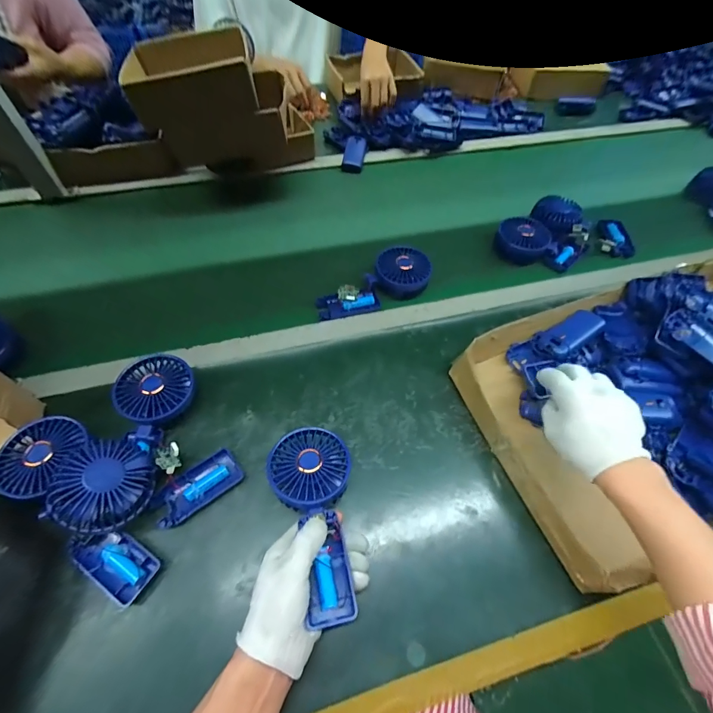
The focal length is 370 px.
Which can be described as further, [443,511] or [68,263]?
[68,263]

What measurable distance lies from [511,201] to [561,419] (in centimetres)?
70.6

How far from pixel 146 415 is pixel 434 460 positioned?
1.130 feet

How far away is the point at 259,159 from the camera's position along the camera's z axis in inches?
28.90

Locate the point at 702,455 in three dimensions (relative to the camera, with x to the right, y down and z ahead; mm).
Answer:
(395, 113, 418)

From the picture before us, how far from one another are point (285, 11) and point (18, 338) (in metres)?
1.057

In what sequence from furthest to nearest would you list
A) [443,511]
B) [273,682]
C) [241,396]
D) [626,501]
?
[241,396] → [443,511] → [626,501] → [273,682]

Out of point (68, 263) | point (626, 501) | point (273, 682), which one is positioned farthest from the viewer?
point (68, 263)

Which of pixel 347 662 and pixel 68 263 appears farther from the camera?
pixel 68 263

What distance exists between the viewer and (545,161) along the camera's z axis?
84.2 centimetres

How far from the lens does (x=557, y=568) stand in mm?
391

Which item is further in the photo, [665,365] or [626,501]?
[665,365]

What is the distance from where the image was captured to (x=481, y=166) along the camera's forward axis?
2.801ft

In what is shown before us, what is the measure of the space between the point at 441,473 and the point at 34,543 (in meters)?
0.415

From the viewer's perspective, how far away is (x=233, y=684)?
284mm

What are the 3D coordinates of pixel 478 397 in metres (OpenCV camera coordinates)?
(0.147, 0.050, 0.442)

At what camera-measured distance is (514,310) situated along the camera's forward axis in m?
0.566

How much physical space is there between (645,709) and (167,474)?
127.5cm

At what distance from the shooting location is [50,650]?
0.326 metres

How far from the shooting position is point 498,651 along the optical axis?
0.353m

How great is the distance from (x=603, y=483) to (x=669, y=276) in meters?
0.383

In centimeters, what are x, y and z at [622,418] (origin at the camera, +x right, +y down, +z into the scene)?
(25.8, 6.0, 35.5)

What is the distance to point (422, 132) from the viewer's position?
0.822 m
